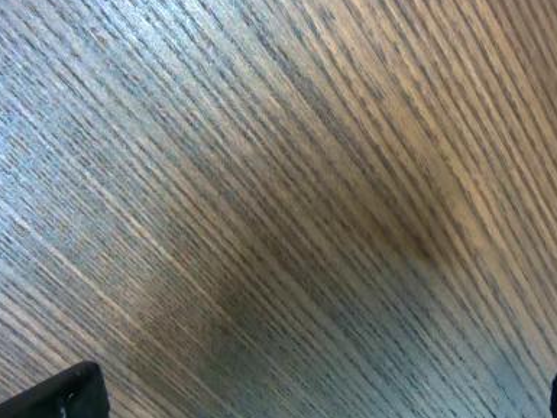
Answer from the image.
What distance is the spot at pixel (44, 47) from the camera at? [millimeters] I'd say 97 millimeters.
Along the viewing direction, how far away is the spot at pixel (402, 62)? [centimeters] Depth: 10.0 centimeters.
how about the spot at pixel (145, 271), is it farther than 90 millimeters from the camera Yes
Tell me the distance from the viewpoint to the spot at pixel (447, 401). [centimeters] Maybe 11.9 centimeters.
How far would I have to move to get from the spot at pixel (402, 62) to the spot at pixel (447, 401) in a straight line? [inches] Around 3.4 inches, point to point.
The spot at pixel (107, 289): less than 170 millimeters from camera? Yes
